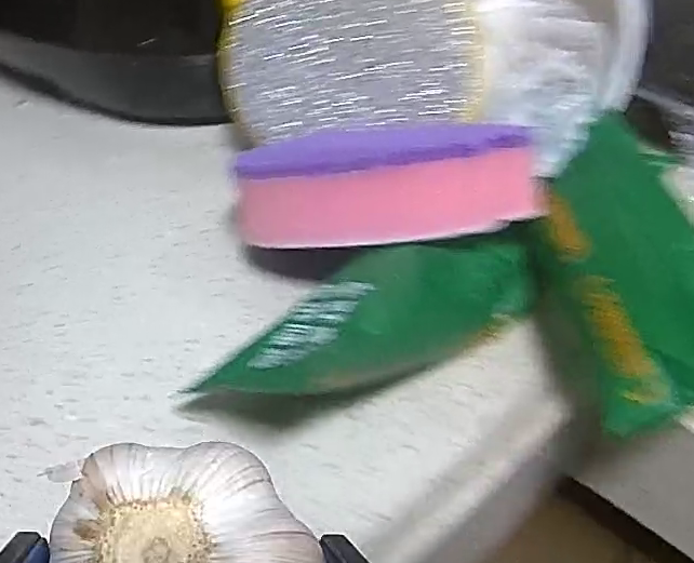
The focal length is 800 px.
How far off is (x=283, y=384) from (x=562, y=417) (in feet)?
0.309

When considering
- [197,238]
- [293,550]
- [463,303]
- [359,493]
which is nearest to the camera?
[293,550]

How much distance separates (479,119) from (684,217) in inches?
3.84

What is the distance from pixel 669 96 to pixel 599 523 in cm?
20.5

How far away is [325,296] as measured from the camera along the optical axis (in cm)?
24.4

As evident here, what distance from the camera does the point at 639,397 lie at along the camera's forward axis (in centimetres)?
20.6

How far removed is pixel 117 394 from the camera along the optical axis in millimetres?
251

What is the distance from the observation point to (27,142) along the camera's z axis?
39.4 cm

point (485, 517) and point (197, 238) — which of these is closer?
point (485, 517)

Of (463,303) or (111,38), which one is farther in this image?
(111,38)

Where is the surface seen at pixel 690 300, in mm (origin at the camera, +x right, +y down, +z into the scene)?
(99, 4, 217)

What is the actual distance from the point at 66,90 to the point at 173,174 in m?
0.109

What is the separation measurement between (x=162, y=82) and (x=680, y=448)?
0.916 ft

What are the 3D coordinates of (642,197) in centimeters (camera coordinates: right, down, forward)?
(10.0, -2.9, 25.7)

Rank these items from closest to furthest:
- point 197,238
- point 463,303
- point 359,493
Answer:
point 359,493 < point 463,303 < point 197,238

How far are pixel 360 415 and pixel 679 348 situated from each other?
100 mm

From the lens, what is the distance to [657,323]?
0.216m

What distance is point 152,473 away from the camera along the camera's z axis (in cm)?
12.9

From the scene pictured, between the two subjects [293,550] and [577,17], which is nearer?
[293,550]

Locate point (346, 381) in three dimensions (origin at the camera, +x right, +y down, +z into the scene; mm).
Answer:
(0, 28, 225)

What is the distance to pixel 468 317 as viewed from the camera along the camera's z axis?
10.56 inches

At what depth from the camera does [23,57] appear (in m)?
0.410

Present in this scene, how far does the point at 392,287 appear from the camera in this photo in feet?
0.802
